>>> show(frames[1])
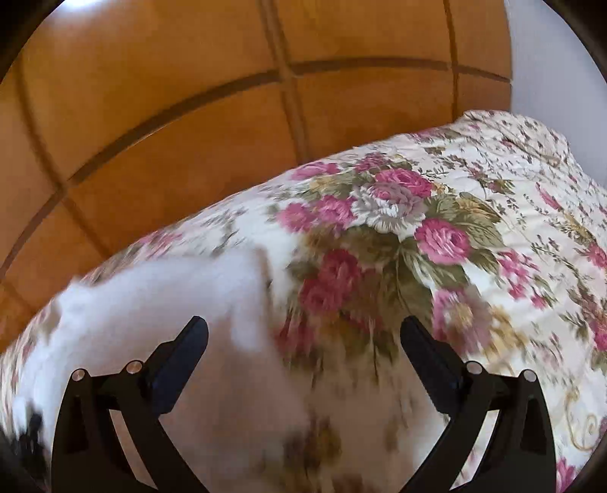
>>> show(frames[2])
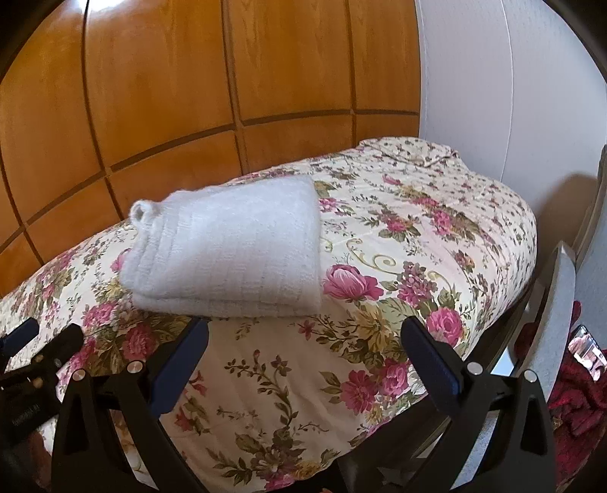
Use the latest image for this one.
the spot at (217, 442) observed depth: 137 mm.
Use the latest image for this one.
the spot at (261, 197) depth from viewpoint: 287 mm.
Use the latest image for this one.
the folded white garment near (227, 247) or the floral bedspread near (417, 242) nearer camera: The folded white garment.
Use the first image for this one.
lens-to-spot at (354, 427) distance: 100 mm.
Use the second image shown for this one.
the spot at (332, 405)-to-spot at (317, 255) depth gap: 76 mm.
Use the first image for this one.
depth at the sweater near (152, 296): 187 mm.
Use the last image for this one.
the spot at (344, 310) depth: 229 mm.
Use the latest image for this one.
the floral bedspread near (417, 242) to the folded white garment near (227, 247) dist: 257 mm.
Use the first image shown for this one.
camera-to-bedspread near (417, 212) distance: 204 mm.
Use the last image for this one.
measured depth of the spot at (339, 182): 499 mm.
